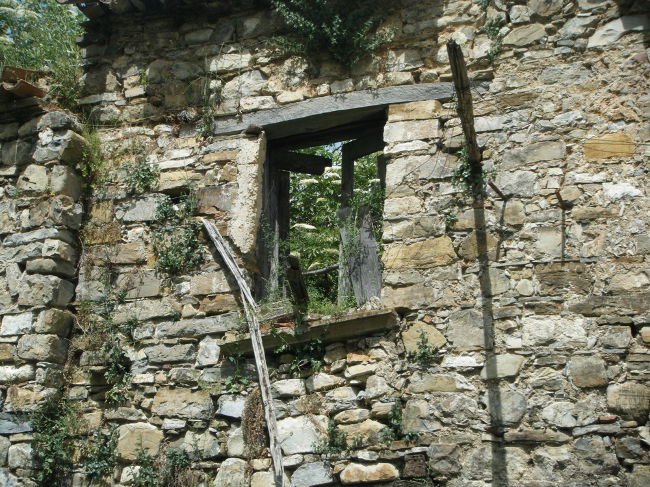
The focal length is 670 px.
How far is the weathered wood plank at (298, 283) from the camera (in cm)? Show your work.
Opposite edges: (289, 254), (305, 313)
Real size ≈ 38.8 cm
Size in the image = √((305 − 289)² + (313 − 254)²) = 61 px
Distance from the camera = focal length × real size / size in the image = 670 × 38.8 / 61 = 426.2 cm
